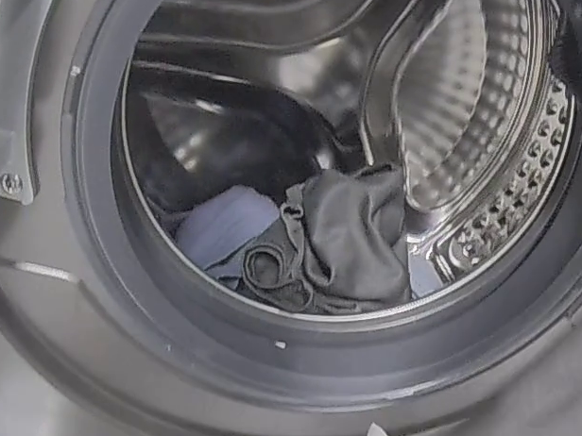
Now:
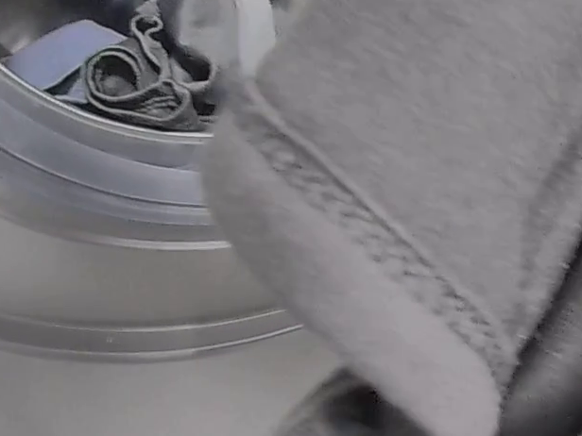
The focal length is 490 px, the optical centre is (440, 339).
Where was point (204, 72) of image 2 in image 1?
[327, 272]
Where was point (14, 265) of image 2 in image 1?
[185, 406]
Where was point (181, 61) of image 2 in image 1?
[312, 256]
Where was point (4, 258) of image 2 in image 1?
[180, 402]
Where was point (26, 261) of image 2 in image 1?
[193, 406]
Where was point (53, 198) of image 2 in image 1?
[217, 381]
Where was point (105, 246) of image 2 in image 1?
[242, 405]
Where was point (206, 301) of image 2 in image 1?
out of view
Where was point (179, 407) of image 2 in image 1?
out of view
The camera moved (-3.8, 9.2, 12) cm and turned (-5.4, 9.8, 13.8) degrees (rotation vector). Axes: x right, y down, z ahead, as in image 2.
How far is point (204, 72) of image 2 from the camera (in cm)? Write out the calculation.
Match in image 1: (327, 272)
Lens distortion: too large to triangulate
Estimated depth ≈ 24.3 cm
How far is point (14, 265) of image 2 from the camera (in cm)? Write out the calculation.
Match in image 1: (185, 406)
Lens distortion: too large to triangulate
Estimated depth ≈ 15.5 cm
